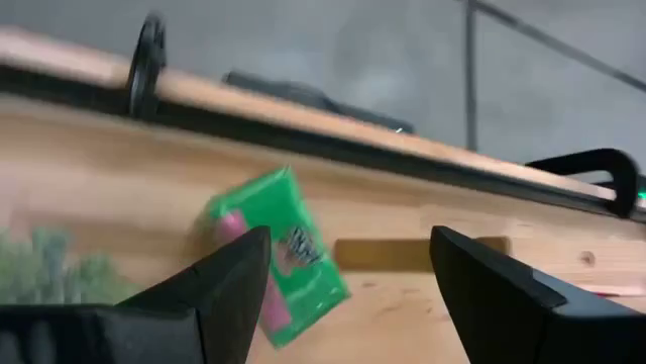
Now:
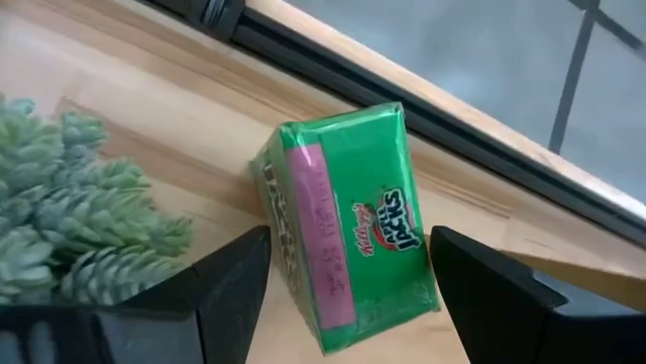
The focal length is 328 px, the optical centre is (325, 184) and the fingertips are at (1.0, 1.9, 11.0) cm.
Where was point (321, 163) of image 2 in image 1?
[242, 221]
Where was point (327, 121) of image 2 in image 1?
[239, 191]
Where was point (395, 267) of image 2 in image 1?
[308, 278]
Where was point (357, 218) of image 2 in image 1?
[276, 251]
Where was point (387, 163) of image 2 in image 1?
[286, 212]
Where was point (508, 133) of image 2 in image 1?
[403, 140]
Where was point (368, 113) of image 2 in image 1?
[267, 179]
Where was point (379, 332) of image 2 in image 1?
[308, 326]
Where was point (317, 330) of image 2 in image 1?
[266, 335]
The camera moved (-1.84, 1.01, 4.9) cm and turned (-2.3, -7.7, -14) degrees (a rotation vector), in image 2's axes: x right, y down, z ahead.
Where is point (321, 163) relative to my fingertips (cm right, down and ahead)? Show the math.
In image 1: (242, 221)
Lens distortion: small
Without the rotation = (242, 221) rotated by (2.3, 7.7, 14) degrees = (283, 192)
Parallax in x = 283 - 321 = -38 px
Pixels from centre = 283 - 325 = -42 px
Depth = (focal length * move right - pixels from centre * move ahead) / parallax = (328 * (-1.84) - (-42) * 4.9) / (-38) = (-603.52 - (-205.8)) / (-38) = -397.72 / (-38) = 10.5 cm
Right of the camera = (x - centre x) * depth / focal length = (321 - 325) * 10.5 / 328 = -0.1 cm
Down from the camera = (y - centre y) * depth / focal length = (163 - 184) * 10.5 / 328 = -0.7 cm
Offset = (right, down, depth) - fingertips = (-0.1, -0.7, 10.5) - (1.0, 1.9, 11.0) = (-1.1, -2.6, -0.5) cm
Between the fingers? no
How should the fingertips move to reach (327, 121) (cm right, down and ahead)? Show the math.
In image 1: (239, 191)
Lens distortion: small
Without the rotation = (239, 191) rotated by (2.3, 7.7, 14) degrees = (287, 163)
Parallax in y = 163 - 121 = 42 px
Pixels from centre = 163 - 184 = -21 px
Depth = (focal length * move down - pixels from centre * move ahead) / parallax = (328 * 1.01 - (-21) * 4.9) / 42 = (331.28 - (-102.9)) / 42 = 434.18 / 42 = 10.3 cm
Right of the camera = (x - centre x) * depth / focal length = (327 - 325) * 10.3 / 328 = 0.1 cm
Down from the camera = (y - centre y) * depth / focal length = (121 - 184) * 10.3 / 328 = -2.0 cm
Offset = (right, down, depth) - fingertips = (0.1, -2.0, 10.3) - (1.0, 1.9, 11.0) = (-0.9, -3.9, -0.7) cm
Between the fingers? no
